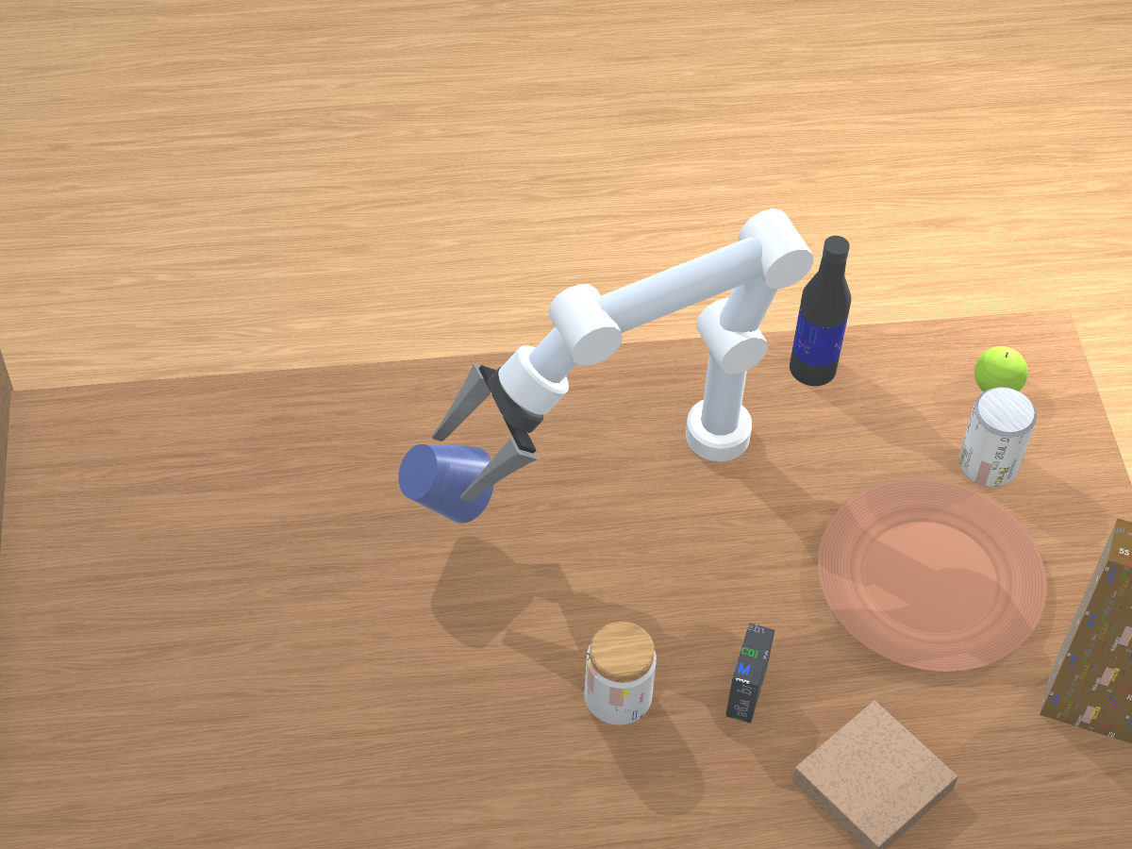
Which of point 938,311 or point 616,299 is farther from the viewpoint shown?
point 938,311

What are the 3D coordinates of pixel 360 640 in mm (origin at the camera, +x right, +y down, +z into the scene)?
(-234, 247, 2240)

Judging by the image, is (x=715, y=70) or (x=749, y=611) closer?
(x=749, y=611)

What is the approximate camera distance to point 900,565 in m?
2.313

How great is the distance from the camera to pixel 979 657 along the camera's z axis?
2.230 meters

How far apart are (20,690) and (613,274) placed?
1564 millimetres

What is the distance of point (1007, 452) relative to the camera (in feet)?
7.640

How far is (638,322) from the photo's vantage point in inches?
84.14

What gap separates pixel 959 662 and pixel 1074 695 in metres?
0.137

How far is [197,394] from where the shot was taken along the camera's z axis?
8.034ft

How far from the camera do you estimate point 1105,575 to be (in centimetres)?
196.9

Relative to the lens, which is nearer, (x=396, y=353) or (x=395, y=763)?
(x=395, y=763)

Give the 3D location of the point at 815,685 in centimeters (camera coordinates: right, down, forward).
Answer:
(28.2, 29.5, 221.8)

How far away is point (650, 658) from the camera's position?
2.110 metres

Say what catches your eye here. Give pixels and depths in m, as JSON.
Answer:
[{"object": "box", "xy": [874, 778], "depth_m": 2.114}, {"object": "bottle", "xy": [823, 318], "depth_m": 2.374}]

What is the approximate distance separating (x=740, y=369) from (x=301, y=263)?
139.5 centimetres

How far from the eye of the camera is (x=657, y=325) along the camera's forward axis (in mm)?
3404

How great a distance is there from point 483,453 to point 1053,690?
2.260 ft
